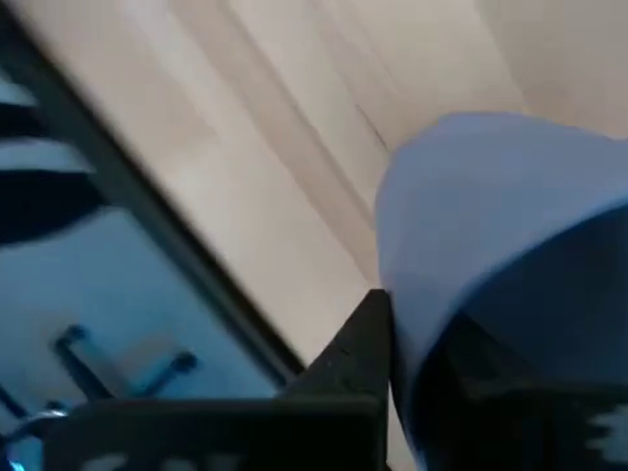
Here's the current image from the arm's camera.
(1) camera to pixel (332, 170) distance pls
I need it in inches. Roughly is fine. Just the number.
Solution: 9
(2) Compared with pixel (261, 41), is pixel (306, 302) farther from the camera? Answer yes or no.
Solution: yes
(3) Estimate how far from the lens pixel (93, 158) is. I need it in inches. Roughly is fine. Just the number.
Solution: 10
